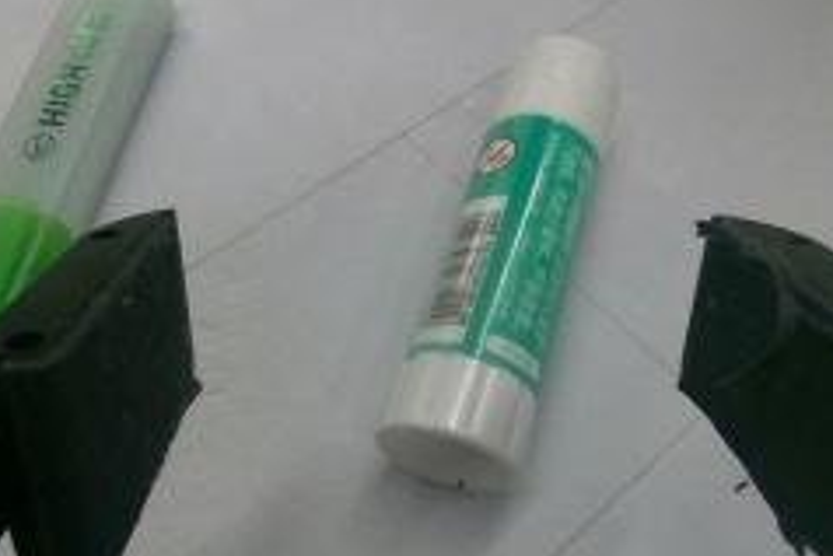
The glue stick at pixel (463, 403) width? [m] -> 0.021 metres
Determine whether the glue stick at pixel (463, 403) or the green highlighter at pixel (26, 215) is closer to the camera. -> the glue stick
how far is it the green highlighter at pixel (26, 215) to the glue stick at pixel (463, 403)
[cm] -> 9.6 centimetres
